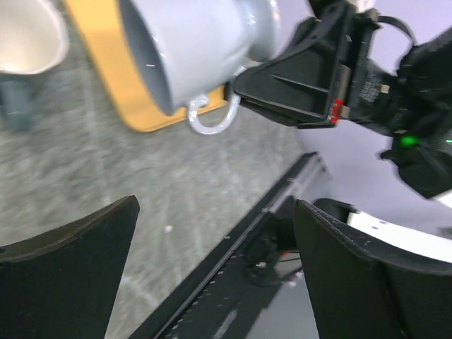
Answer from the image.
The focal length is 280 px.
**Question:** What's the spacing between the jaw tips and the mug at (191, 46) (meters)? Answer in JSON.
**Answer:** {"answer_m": 0.095}

